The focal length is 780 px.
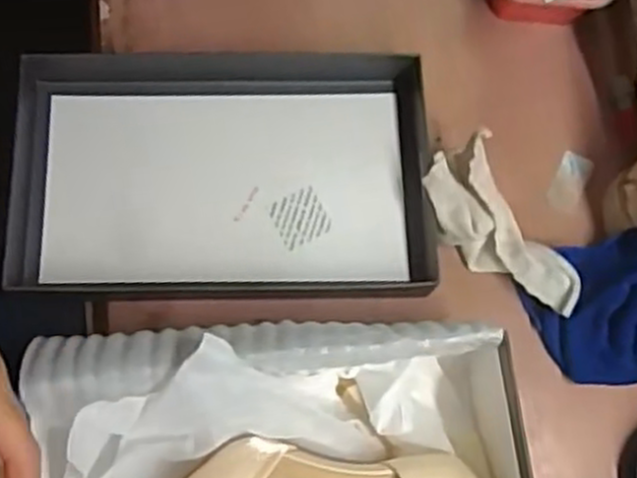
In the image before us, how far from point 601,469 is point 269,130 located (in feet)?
1.142

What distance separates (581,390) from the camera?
0.573m

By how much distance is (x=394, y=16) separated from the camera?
705 mm

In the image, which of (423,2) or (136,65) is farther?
(423,2)

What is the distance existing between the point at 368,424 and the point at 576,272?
0.604ft

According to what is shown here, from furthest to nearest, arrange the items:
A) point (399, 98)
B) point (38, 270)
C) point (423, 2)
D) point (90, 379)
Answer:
point (423, 2) → point (399, 98) → point (38, 270) → point (90, 379)

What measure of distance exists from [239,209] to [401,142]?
14.0 cm

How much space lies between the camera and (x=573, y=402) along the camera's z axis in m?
0.571

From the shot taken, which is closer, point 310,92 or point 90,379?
point 90,379

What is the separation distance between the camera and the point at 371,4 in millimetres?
705

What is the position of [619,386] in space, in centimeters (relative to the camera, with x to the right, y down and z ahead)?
(21.5, 10.6, 56.8)

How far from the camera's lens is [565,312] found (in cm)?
55.0

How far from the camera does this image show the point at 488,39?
0.698m

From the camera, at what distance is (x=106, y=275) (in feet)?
1.824

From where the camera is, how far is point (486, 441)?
52.9cm

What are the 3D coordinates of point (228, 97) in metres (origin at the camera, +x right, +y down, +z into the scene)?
(-0.071, -0.113, 0.619)

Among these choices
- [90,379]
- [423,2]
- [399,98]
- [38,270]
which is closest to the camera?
[90,379]

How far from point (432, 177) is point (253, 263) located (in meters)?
0.143

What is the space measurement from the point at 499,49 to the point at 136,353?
42.8 centimetres

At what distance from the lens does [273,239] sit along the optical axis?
58.3 centimetres

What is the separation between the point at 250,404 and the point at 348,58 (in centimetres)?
28.1

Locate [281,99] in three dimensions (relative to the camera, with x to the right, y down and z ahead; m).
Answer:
(-0.030, -0.112, 0.623)

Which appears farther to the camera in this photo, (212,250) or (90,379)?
(212,250)
